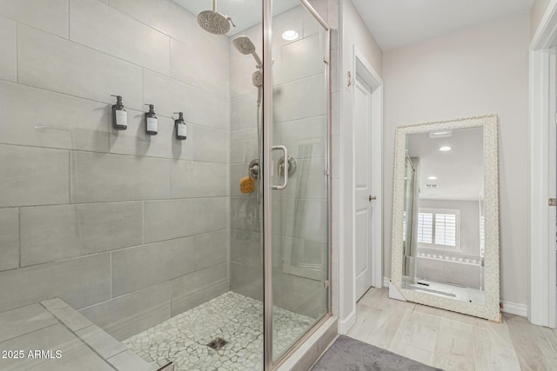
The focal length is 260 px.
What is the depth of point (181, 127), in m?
1.40
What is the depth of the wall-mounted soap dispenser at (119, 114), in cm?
123.5
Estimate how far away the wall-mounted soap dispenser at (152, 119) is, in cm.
132.0
